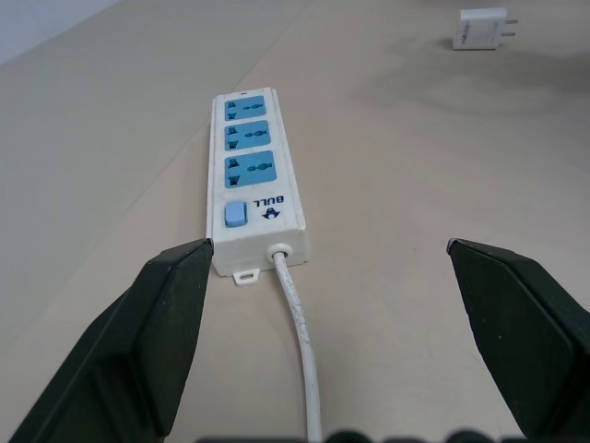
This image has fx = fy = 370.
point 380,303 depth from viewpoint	20.2 cm
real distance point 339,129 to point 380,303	16.9 cm
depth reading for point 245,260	21.4 cm
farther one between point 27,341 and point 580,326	point 27,341
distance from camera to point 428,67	38.0 cm
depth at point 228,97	30.5 cm
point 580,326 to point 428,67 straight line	37.7 cm
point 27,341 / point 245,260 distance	13.6 cm
